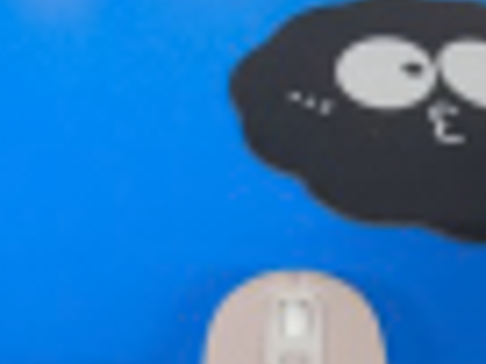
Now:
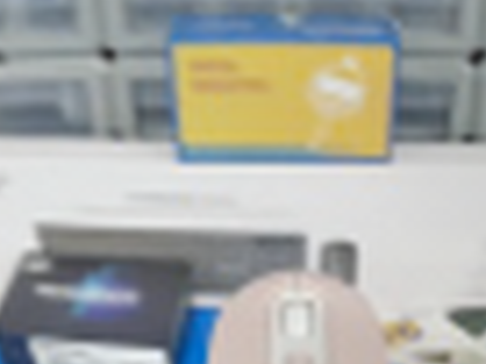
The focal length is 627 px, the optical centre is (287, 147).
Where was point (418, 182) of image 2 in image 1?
out of view
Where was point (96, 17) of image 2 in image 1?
out of view
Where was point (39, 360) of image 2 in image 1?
out of view
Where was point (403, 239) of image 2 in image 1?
out of view
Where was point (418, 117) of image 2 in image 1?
out of view
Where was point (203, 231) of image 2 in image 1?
out of view
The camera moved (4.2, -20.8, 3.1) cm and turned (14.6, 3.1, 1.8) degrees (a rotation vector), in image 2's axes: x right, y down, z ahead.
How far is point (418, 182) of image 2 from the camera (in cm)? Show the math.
Match in image 1: out of view, so can't triangulate
Depth by eye ≈ 45.3 cm
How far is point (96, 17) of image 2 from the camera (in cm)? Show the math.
Match in image 1: out of view, so can't triangulate
Depth by eye ≈ 47.2 cm
